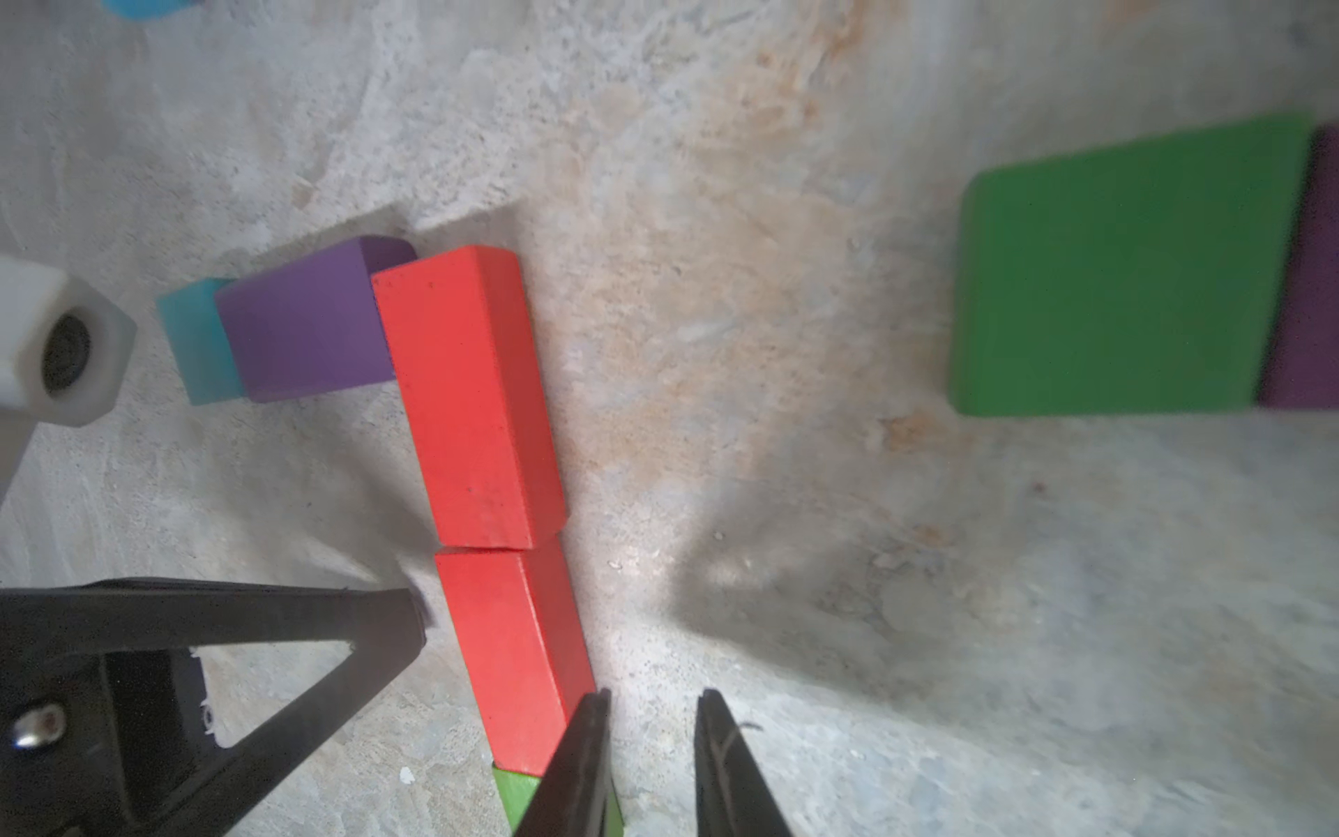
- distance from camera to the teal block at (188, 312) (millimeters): 133
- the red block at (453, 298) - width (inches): 1.2
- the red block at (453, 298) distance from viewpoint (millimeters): 97
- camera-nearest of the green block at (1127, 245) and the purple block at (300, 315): green block
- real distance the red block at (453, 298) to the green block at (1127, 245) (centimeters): 10.6
